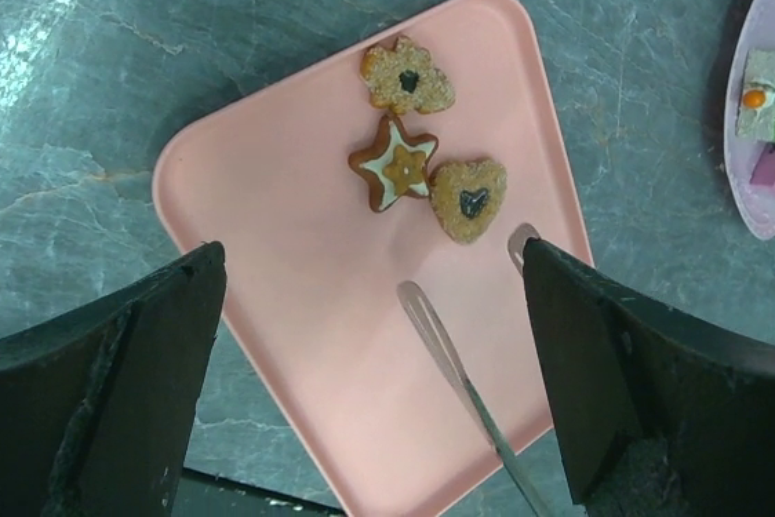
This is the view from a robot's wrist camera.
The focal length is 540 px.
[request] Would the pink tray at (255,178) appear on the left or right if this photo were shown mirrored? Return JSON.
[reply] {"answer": "right"}
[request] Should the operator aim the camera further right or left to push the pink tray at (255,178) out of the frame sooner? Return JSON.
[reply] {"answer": "right"}
